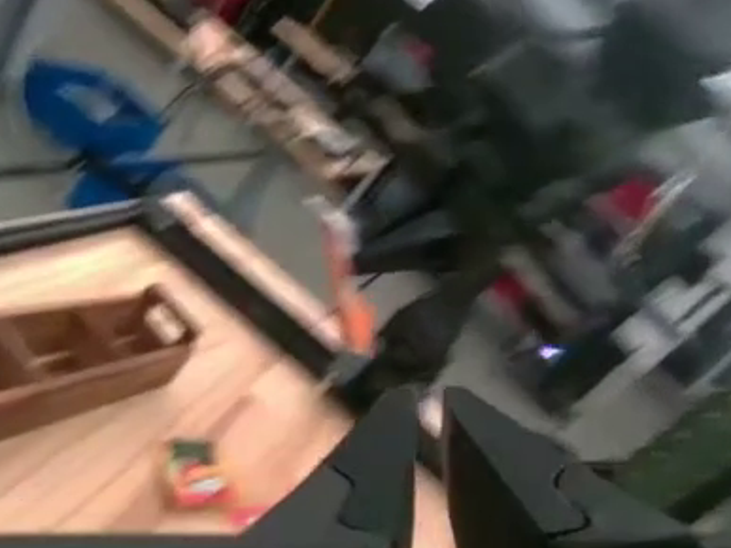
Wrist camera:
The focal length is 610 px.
Quick one: fingertip distance to the wooden compartment box at (14, 371) in mm? Roughly is fine.

414

